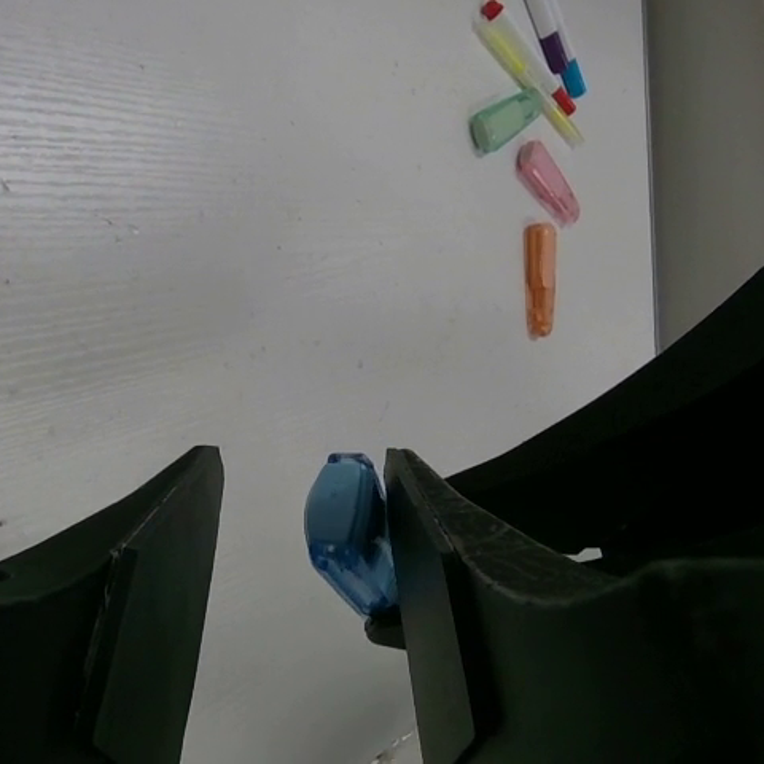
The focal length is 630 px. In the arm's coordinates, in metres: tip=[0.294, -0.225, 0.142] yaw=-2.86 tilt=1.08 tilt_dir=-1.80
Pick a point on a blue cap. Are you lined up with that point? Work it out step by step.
Blue cap: pixel (344, 513)
Going straight down, the gripper lands at: (301, 458)
Error right in the picture ~ -0.001 m
Error up in the picture ~ -0.010 m
Picture right, in the arm's axes = (cos(yaw), sin(yaw)) = (cos(-2.86), sin(-2.86)) = (-0.961, -0.278)
Picture up, in the arm's axes = (-sin(yaw), cos(yaw)) = (0.278, -0.961)
Move = error right * picture right + error up * picture up = -0.001 * (-0.961, -0.278) + (-0.010) * (0.278, -0.961) = (-0.002, 0.010) m
Goal = tip + move = (0.294, -0.225) + (-0.002, 0.010) = (0.292, -0.215) m
Distance to move = sqrt((-0.002)**2 + 0.010**2) = 0.010 m
Lined up (within 0.02 m)? 0.010 < 0.02, so yes
